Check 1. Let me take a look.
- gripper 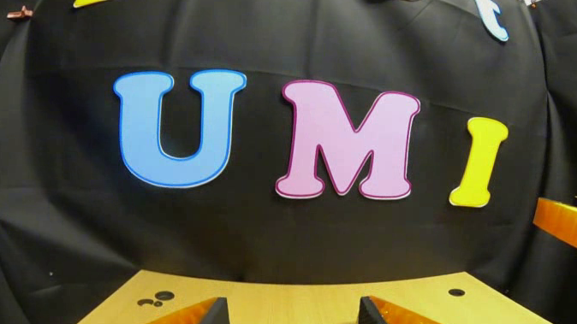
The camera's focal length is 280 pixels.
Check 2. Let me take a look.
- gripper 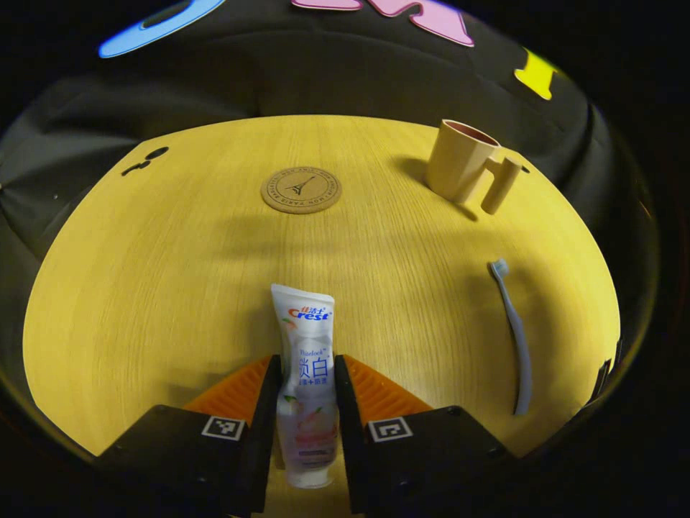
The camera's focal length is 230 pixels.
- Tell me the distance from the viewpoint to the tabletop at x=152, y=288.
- Roughly 16cm from the viewpoint.
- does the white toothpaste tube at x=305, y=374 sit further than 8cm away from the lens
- yes
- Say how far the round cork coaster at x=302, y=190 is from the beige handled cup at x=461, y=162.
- Just about 19cm.
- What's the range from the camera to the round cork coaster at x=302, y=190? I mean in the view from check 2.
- The camera is 25cm from the round cork coaster at x=302, y=190.
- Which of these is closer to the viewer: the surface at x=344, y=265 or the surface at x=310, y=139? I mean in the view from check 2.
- The surface at x=344, y=265 is nearer.
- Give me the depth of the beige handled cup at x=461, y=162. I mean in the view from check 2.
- The beige handled cup at x=461, y=162 sits about 22cm away.
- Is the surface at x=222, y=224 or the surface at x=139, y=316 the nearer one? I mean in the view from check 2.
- The closer one is the surface at x=139, y=316.
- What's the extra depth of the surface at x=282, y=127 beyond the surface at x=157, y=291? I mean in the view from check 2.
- 21cm more distance.
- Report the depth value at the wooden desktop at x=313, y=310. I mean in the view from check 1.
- About 59cm.
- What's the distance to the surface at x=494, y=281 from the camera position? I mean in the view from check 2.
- Around 21cm.
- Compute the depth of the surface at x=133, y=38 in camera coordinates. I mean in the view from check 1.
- It's 60cm away.
